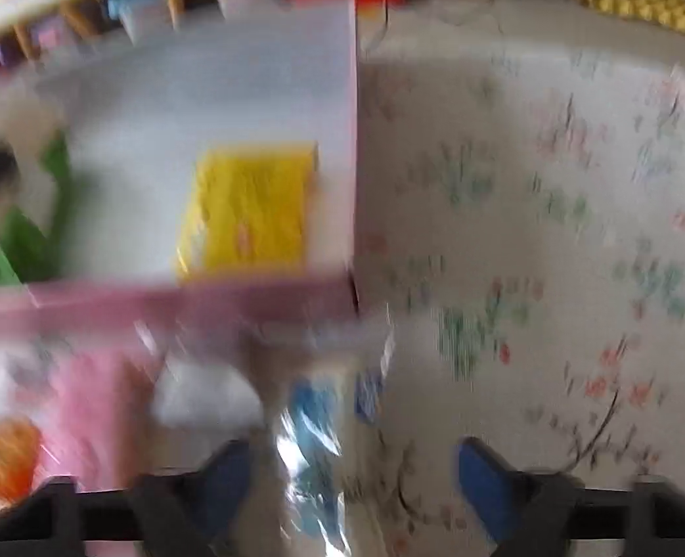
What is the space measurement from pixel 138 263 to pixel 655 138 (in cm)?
29.4

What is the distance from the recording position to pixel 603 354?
18.0 cm

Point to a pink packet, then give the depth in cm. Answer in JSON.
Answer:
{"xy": [92, 403], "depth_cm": 16.9}

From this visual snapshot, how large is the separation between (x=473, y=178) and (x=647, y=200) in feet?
0.30

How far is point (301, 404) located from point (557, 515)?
81mm

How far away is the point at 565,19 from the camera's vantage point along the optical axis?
80.8 cm

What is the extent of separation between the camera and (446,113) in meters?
0.26

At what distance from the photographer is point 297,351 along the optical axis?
7.94 inches

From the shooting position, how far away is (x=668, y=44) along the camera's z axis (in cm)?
75.6

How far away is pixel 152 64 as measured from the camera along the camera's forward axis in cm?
29.5

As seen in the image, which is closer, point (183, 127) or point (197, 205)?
point (197, 205)

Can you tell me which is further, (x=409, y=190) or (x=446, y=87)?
(x=446, y=87)

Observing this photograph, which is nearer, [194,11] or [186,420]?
[186,420]

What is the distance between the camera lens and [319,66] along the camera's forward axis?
0.968 feet

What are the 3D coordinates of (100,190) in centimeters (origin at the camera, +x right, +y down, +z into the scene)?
(-14.7, -5.6, 27.0)

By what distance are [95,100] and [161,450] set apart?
266mm

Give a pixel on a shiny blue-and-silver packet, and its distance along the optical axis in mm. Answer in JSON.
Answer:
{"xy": [318, 456], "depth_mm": 128}

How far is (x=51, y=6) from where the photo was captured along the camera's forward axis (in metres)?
0.86

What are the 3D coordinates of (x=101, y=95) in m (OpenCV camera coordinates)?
(-0.173, -0.136, 0.308)
